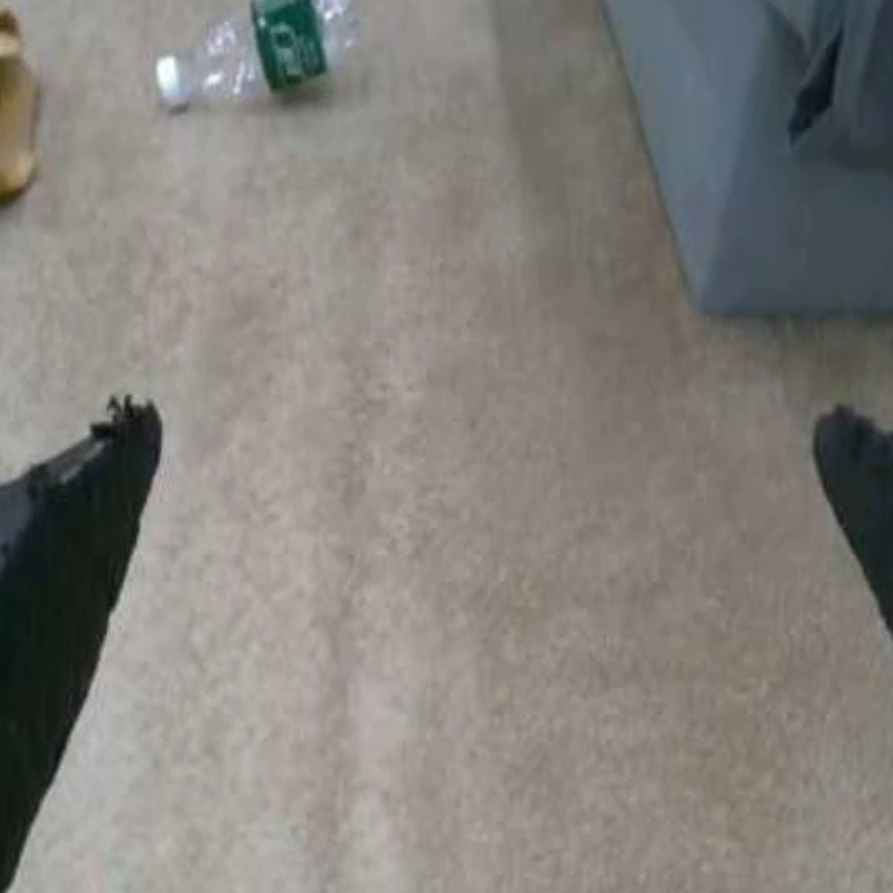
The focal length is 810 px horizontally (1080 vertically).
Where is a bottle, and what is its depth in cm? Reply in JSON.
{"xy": [295, 32], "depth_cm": 68.5}
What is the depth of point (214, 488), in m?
0.50
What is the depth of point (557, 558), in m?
0.47
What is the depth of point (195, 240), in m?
0.63
